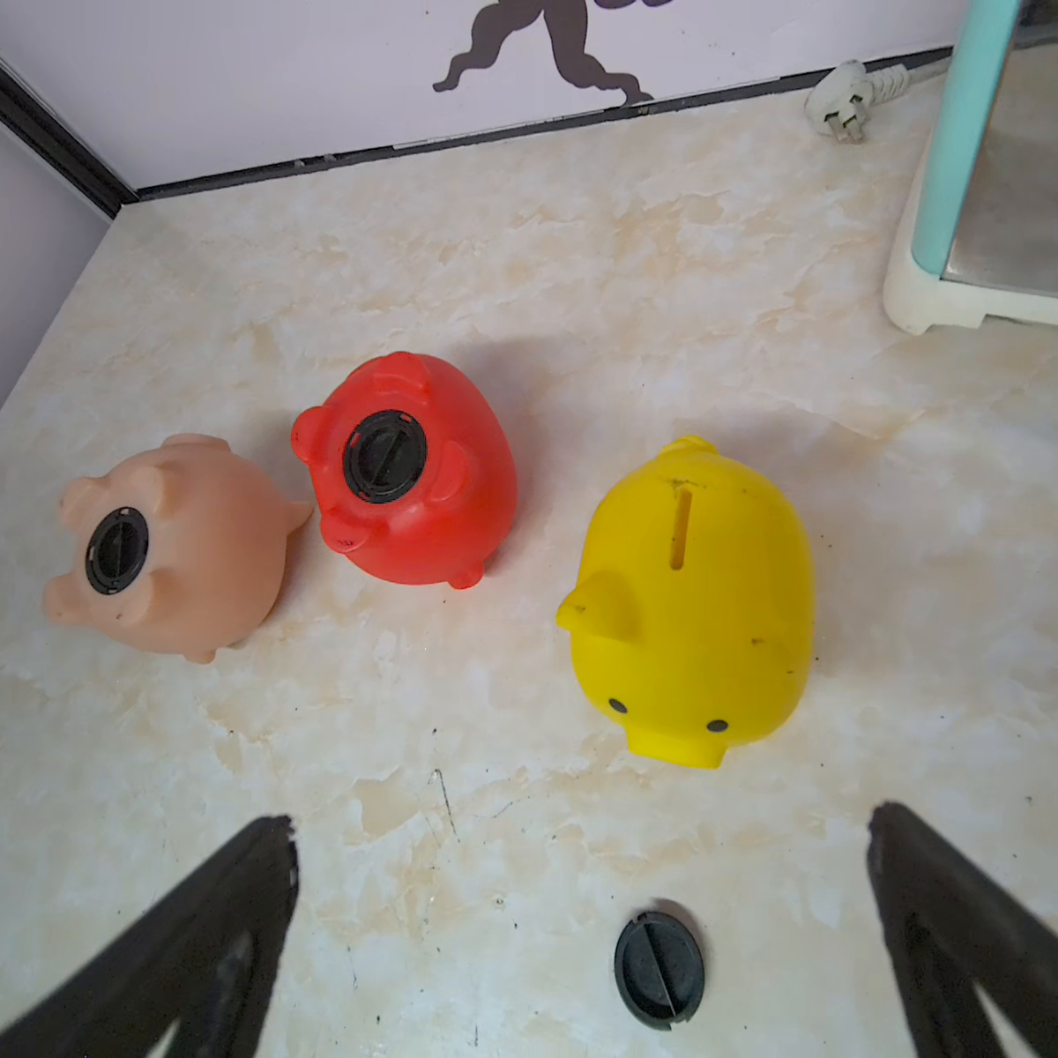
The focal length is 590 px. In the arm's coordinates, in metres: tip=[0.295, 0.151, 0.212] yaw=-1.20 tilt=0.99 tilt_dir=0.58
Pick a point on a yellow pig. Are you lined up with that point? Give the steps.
Yellow pig: at (688, 594)
Where the gripper would land, going straight down: (717, 854)
Error right in the picture ≈ 0.008 m (measured in the arm's xy plane; from this camera angle, the point appears left of the landing spot)
Error up in the picture ≈ 0.074 m
Picture right, in the arm's axes = (cos(yaw), sin(yaw)) = (cos(-1.20), sin(-1.20)) = (0.362, -0.932)
Picture up, in the arm's axes = (-sin(yaw), cos(yaw)) = (0.932, 0.362)
Move = error right × picture right + error up × picture up = 0.008 × (0.362, -0.932) + 0.074 × (0.932, 0.362) = (0.072, 0.019) m
Goal = tip + move = (0.295, 0.151) + (0.072, 0.019) = (0.367, 0.170) m
Distance to move = √(0.072² + 0.019²) = 0.074 m
Lined up (within 0.02 m)? 0.074 ≥ 0.02, so no
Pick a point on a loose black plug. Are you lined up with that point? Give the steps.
Loose black plug: at (656, 965)
Where the gripper would land, going straight down: (717, 854)
Error right in the picture ≈ -0.029 m
Error up in the picture ≈ -0.038 m
Picture right, in the arm's axes = (cos(yaw), sin(yaw)) = (cos(-1.20), sin(-1.20)) = (0.362, -0.932)
Picture up, in the arm's axes = (-sin(yaw), cos(yaw)) = (0.932, 0.362)
Move = error right × picture right + error up × picture up = -0.029 × (0.362, -0.932) + (-0.038) × (0.932, 0.362) = (-0.046, 0.013) m
Goal = tip + move = (0.295, 0.151) + (-0.046, 0.013) = (0.249, 0.164) m
Distance to move = √((-0.046)² + 0.013²) = 0.048 m
Lined up (within 0.02 m)? 0.048 ≥ 0.02, so no
